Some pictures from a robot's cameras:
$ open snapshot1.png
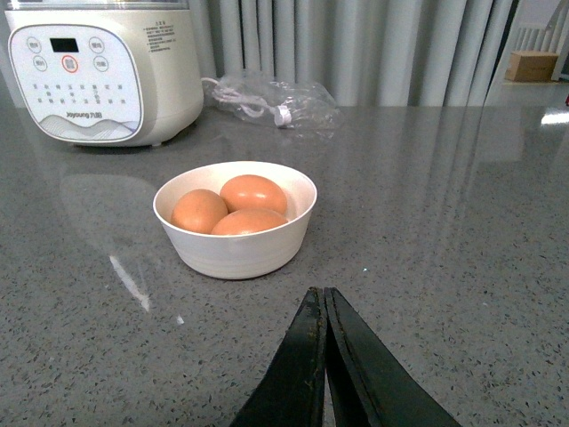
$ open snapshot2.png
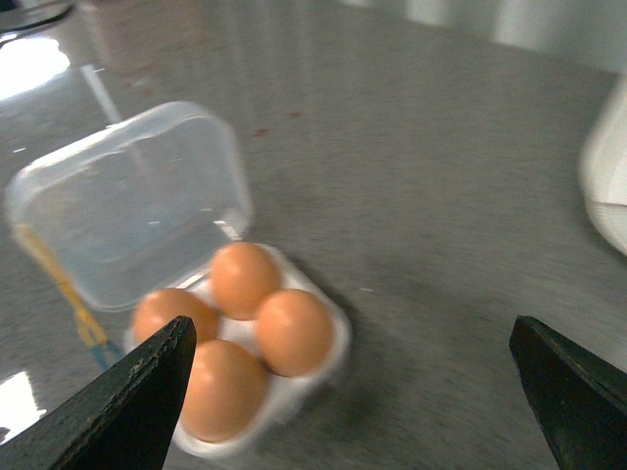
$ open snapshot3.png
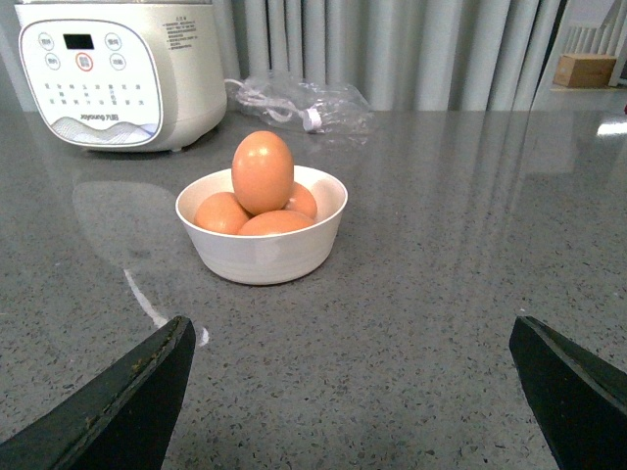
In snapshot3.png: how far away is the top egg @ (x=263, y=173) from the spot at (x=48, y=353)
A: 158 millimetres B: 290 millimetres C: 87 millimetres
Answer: A
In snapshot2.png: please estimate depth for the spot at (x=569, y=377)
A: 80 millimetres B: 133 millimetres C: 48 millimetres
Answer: A
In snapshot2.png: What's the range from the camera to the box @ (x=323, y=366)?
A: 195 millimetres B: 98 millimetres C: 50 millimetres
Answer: A
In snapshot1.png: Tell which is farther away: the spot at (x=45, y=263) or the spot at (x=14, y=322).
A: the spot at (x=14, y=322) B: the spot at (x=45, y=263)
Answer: B
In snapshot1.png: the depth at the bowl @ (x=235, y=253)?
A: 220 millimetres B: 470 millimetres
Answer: A
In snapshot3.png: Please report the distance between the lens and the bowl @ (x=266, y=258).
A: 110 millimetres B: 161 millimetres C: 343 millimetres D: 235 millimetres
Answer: D
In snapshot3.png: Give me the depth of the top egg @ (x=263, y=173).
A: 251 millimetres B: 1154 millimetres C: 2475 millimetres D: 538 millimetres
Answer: A
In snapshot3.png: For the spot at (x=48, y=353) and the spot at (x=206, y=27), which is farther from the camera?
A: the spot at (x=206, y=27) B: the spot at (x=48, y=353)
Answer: A
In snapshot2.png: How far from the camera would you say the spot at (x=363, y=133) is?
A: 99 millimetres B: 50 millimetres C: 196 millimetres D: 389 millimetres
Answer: D
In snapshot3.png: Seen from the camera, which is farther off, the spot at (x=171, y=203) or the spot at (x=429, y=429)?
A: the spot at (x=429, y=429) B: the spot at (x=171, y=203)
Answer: B
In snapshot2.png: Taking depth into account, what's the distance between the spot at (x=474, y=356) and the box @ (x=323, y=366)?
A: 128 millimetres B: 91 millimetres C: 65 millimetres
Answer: B
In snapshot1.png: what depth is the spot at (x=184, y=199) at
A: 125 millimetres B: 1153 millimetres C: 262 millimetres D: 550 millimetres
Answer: C
